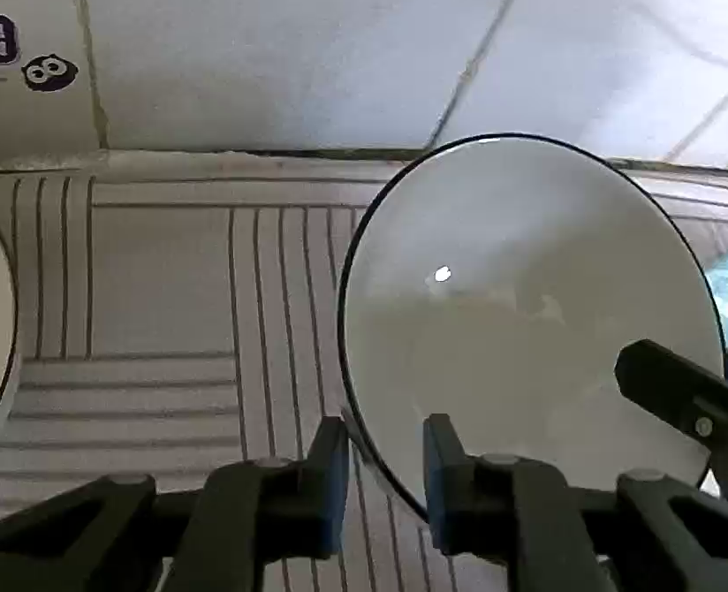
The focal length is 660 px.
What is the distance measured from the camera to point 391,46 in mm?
244

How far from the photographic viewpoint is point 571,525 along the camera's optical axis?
0.079 m

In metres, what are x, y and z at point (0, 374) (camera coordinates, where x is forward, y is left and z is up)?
(0.171, 0.106, -0.023)

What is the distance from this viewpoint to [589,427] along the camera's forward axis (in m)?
0.174

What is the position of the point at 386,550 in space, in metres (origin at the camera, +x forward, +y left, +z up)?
(0.234, -0.008, -0.095)

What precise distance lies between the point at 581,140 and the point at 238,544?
0.988 ft

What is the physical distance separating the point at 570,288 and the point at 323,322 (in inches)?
4.22

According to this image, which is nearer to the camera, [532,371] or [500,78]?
[532,371]

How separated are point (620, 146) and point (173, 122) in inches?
9.09

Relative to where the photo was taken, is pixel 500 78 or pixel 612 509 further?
pixel 500 78

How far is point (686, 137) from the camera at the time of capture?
0.333m

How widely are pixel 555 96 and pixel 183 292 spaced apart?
0.611 ft

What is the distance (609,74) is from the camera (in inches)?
10.85

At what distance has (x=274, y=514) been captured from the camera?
9.5 cm

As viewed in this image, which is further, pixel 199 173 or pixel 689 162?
pixel 689 162

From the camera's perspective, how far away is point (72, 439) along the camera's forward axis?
0.727 feet

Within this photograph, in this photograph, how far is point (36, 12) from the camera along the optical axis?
19.3cm
